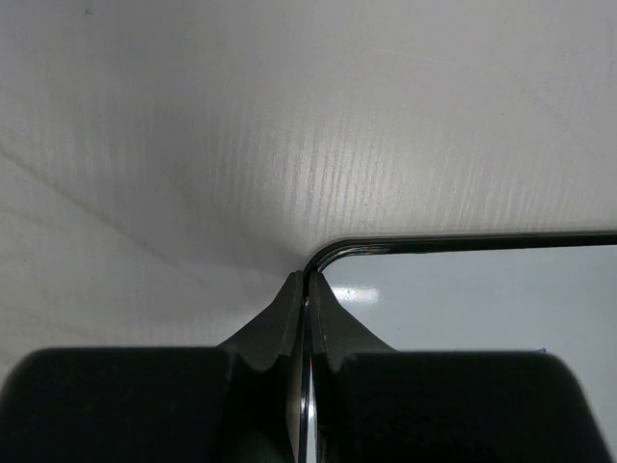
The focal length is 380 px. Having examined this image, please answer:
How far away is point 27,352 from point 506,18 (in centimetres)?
22.4

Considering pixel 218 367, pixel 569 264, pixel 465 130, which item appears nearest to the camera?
pixel 218 367

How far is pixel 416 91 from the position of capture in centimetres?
14.4

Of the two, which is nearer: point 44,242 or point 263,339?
point 263,339

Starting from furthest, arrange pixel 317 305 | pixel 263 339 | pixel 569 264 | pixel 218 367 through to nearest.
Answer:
pixel 569 264 → pixel 317 305 → pixel 263 339 → pixel 218 367

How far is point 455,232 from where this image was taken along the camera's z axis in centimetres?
16.4

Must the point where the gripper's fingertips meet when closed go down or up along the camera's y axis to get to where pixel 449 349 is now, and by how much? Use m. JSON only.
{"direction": "down", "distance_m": 0.039}

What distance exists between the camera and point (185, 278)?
0.148 m

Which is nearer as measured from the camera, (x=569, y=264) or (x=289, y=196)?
(x=289, y=196)

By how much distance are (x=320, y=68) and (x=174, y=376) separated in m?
0.127

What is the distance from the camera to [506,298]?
180 millimetres

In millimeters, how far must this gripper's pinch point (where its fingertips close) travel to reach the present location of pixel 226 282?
32

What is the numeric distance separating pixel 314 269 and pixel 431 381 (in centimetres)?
12.3

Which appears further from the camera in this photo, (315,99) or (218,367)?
(315,99)

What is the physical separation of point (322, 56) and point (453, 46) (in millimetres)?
51

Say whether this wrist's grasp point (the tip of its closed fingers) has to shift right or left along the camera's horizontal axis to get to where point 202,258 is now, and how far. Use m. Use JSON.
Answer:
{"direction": "left", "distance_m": 0.040}

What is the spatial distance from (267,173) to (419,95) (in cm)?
6.6

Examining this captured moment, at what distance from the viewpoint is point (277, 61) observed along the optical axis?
13.2 cm

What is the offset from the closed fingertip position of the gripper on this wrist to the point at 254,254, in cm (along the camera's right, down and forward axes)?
(-2.0, -1.1, 0.1)

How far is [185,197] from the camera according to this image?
0.139 metres

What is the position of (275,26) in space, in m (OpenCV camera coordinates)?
(-0.012, -0.072, 0.129)

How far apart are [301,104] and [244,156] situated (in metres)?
0.028

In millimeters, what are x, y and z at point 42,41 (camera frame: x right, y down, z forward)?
(-84, -62, 118)

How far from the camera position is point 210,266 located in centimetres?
14.9

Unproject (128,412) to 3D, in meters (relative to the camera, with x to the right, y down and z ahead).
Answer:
(-0.015, 0.014, 0.031)

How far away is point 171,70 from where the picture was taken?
127 millimetres

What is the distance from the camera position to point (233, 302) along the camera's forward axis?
0.507 feet
